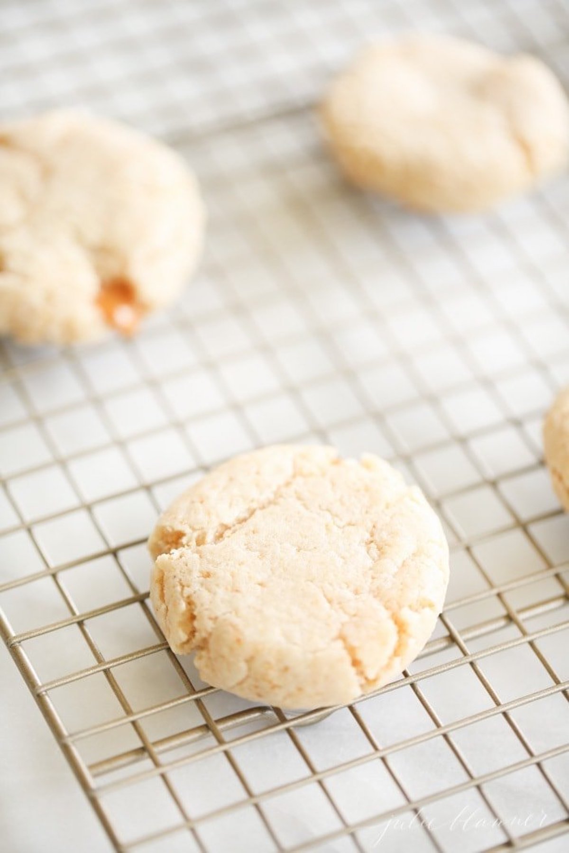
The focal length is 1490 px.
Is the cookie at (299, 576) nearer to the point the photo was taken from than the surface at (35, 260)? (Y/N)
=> Y
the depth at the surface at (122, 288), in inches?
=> Roughly 14.8 in from the viewpoint.
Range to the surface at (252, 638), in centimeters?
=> The depth is 30.5 cm.
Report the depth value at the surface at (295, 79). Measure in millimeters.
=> Its depth is about 461 mm.
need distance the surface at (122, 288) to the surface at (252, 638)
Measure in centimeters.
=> Just about 11.2 cm.
